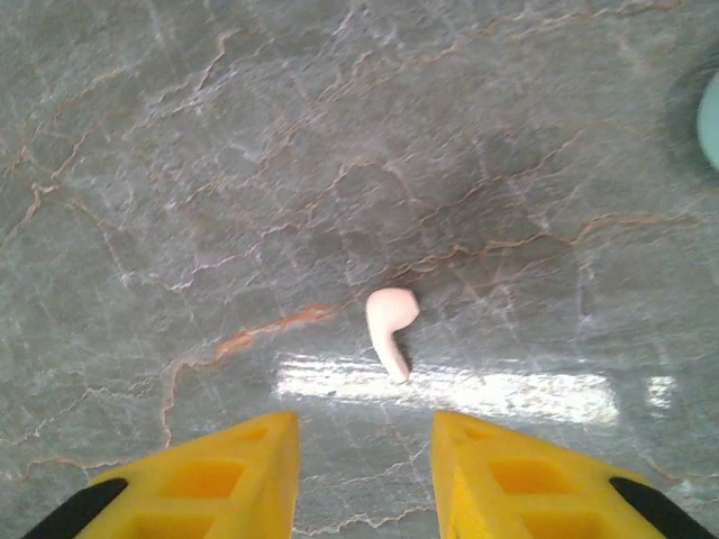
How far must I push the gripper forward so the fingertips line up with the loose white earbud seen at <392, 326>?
Looking down the gripper's axis, the fingertips are behind the loose white earbud seen at <392, 326> by 52 millimetres.
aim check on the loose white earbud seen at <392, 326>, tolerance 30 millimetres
yep
